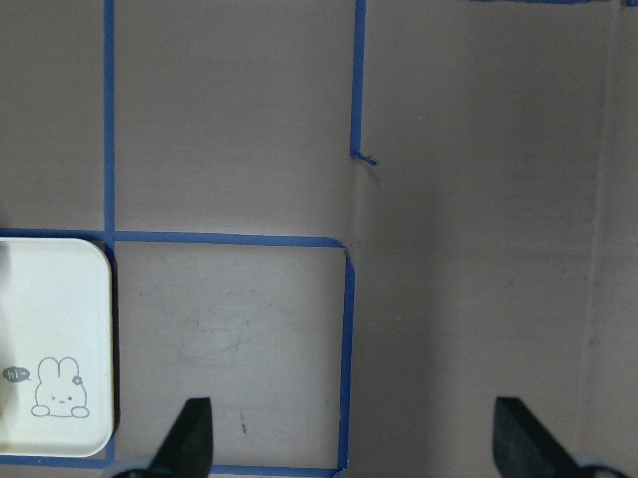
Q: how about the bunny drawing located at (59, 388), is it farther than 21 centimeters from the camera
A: Yes.
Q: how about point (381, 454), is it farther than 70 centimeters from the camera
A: No.
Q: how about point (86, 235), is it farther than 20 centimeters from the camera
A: Yes.
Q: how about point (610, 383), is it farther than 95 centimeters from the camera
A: No.
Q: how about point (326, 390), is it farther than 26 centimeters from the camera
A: Yes.
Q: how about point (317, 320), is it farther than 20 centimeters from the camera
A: Yes.
